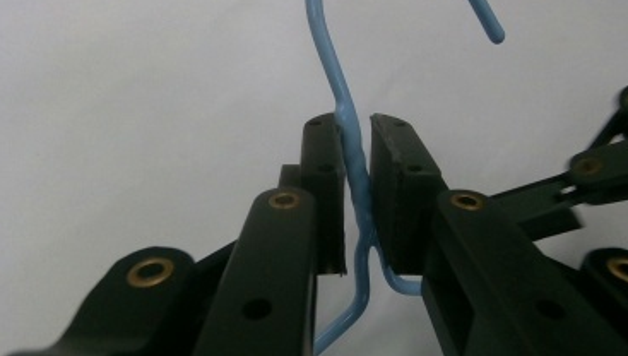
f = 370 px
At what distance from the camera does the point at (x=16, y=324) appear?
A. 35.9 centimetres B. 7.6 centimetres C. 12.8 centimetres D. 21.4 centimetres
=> C
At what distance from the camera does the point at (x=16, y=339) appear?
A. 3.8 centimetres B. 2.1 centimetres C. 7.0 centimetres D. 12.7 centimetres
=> D
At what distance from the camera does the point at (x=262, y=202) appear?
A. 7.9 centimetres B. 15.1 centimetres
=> A
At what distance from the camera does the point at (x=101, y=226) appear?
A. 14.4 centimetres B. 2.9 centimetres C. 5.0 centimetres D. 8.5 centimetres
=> A
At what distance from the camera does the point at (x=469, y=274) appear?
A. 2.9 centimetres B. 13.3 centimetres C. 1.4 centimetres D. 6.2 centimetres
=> D
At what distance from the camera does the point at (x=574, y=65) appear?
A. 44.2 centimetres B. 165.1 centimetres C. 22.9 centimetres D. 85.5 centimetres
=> C
